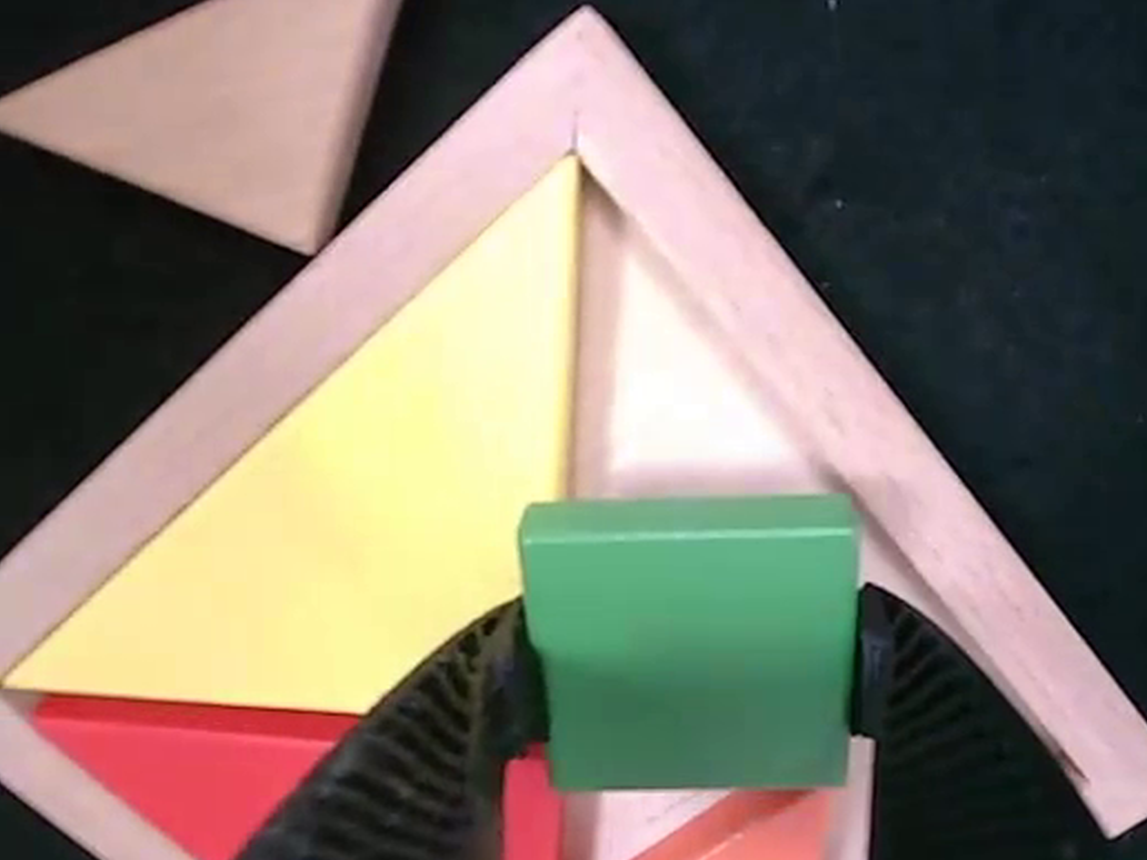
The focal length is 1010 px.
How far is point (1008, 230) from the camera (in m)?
0.114
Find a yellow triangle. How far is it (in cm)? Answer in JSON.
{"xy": [378, 514], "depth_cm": 12.3}
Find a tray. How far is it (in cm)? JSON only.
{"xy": [899, 501], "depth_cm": 12.4}
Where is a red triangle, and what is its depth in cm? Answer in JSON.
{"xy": [154, 765], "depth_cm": 13.3}
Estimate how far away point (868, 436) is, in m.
0.121
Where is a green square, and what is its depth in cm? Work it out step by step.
Location: (690, 565)
Opposite edges: (535, 650), (890, 639)
Size in the image = sqrt((890 - 535)**2 + (650 - 639)**2) = 355 px
Real size ~ 4.1 cm
Depth = focal length * real size / size in the image = 1010 * 4.1 / 355 = 11.7 cm
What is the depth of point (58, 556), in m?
0.124
